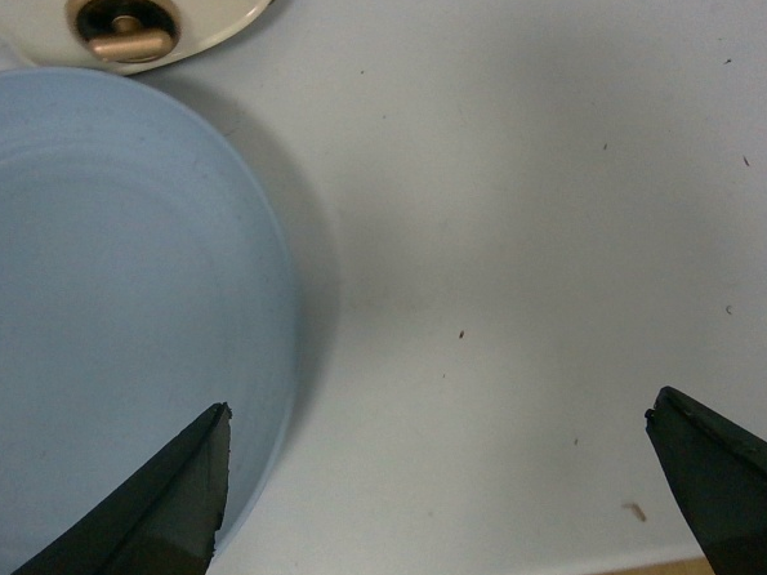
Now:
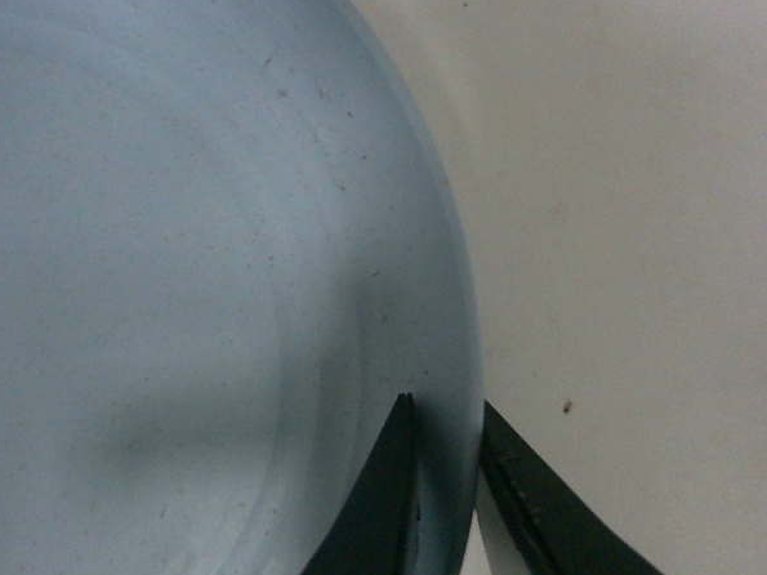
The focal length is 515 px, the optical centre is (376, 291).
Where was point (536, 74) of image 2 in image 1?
[450, 154]
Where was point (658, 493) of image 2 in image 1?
[544, 393]
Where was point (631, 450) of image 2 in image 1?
[525, 368]
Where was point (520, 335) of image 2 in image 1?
[450, 306]
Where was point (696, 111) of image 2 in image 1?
[551, 163]
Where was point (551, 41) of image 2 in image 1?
[458, 134]
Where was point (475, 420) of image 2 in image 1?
on the gripper
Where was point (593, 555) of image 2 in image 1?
on the gripper
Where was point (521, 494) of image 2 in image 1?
on the gripper
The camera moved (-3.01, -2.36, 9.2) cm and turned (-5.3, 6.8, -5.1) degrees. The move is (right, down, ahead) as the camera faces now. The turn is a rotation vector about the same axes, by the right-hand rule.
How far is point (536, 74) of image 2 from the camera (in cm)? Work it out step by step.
Same point in image 1: (450, 154)
Lens distortion: small
Corrected for the turn = (450, 154) rotated by (5.3, -6.8, 5.1) degrees = (404, 108)
Shift in x = 404 − 536 = -132 px
Pixels from centre = 404 − 376 = 28 px
Depth = (focal length × move right − pixels from centre × move ahead) / shift = (515 × (-3.01) − 28 × 9.2) / (-132) = (-1550.15 − 257.6) / (-132) = -1807.75 / (-132) = 13.7 cm
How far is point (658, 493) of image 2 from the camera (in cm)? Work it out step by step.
Same point in image 1: (544, 393)
Lens distortion: small
Corrected for the turn = (544, 393) rotated by (5.3, -6.8, 5.1) degrees = (470, 353)
Shift in x = 470 − 658 = -188 px
Pixels from centre = 470 − 376 = 94 px
Depth = (focal length × move right − pixels from centre × move ahead) / shift = (515 × (-3.01) − 94 × 9.2) / (-188) = (-1550.15 − 864.8) / (-188) = -2414.95 / (-188) = 12.8 cm
